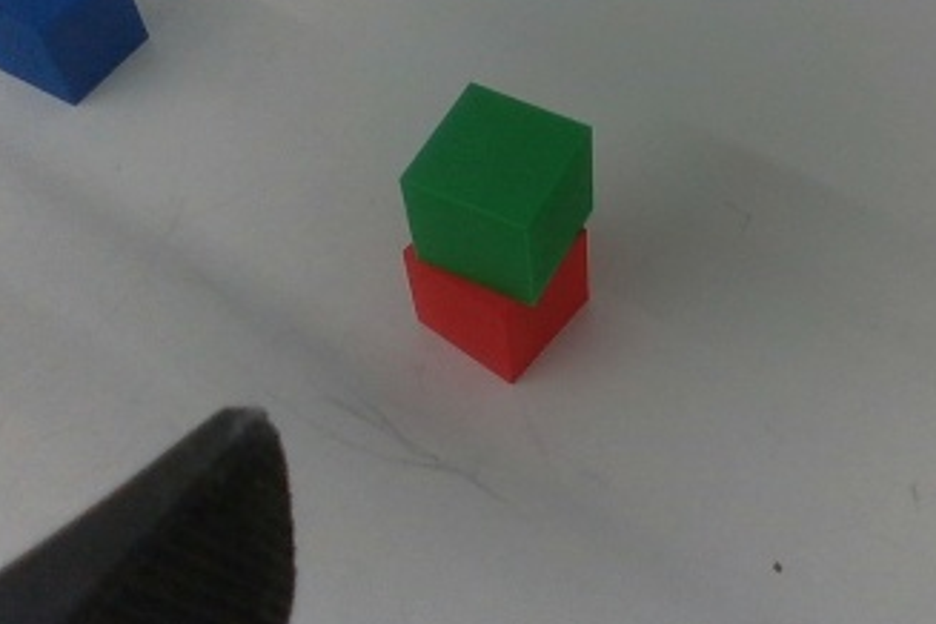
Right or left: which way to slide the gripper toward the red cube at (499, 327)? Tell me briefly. For the red cube at (499, 327), it's left.
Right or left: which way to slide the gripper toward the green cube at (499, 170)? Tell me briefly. For the green cube at (499, 170), it's left.
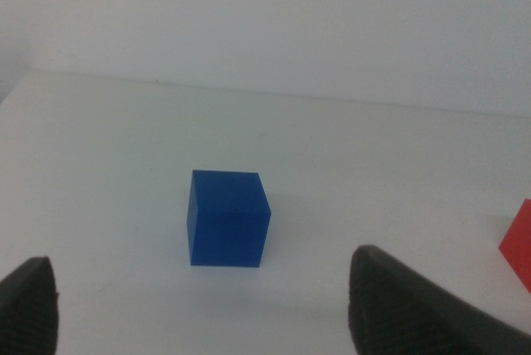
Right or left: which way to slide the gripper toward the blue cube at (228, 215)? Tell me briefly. For the blue cube at (228, 215), it's right.
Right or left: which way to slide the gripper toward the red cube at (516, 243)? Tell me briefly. For the red cube at (516, 243), it's right.
